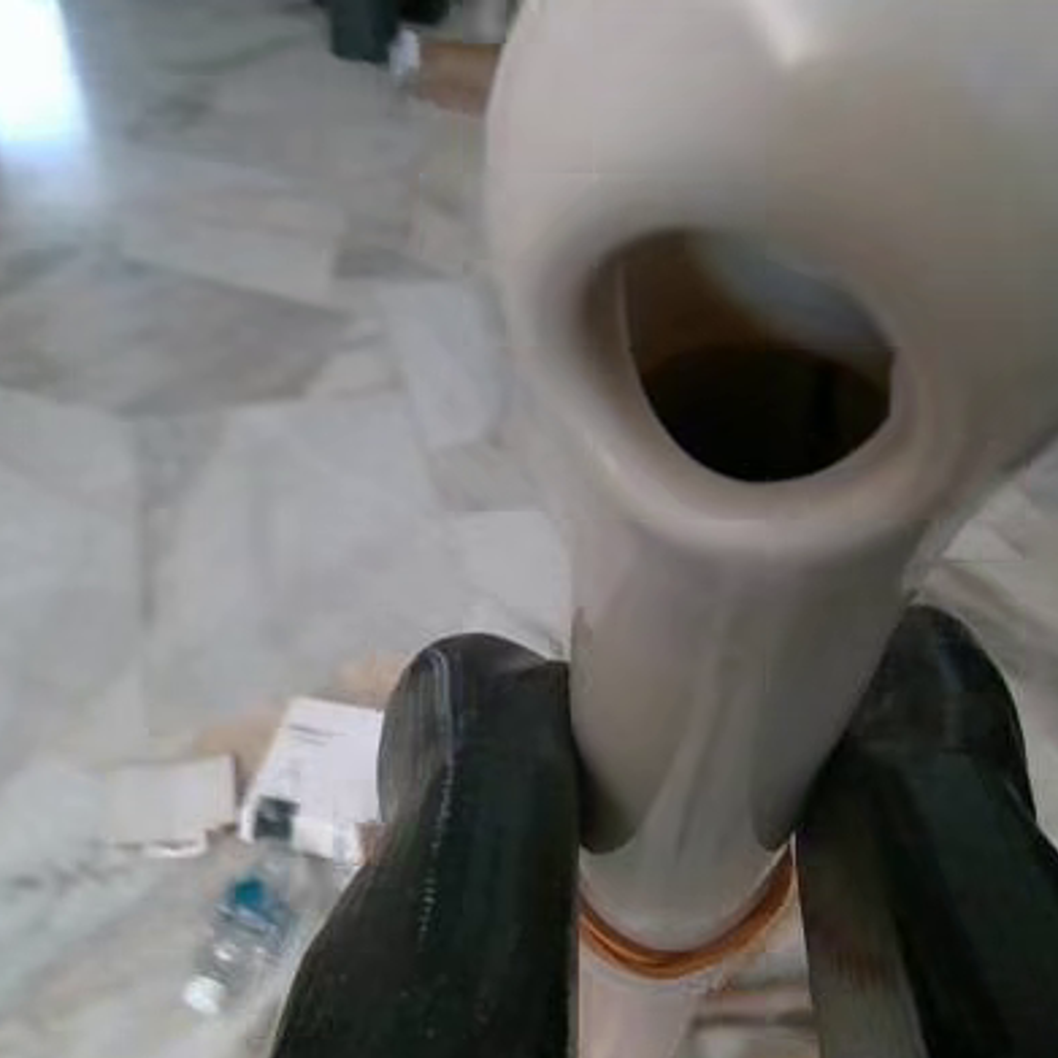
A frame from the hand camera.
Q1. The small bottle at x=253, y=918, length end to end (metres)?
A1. 0.123 m.

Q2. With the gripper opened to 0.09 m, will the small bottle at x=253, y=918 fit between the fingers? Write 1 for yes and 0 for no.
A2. 1

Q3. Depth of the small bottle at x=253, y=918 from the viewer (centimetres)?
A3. 81.8 cm.

